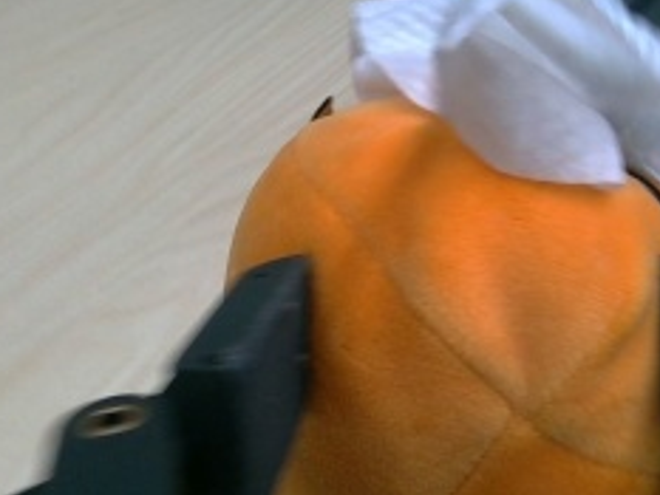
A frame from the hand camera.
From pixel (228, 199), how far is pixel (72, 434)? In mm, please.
211 millimetres
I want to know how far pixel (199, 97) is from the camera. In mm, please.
336 millimetres
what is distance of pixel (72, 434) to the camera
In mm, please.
65 millimetres
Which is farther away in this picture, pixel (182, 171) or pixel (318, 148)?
pixel (182, 171)
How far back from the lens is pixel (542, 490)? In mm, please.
79 millimetres
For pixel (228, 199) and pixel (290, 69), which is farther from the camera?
pixel (290, 69)
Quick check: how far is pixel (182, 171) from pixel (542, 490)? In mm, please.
237 millimetres
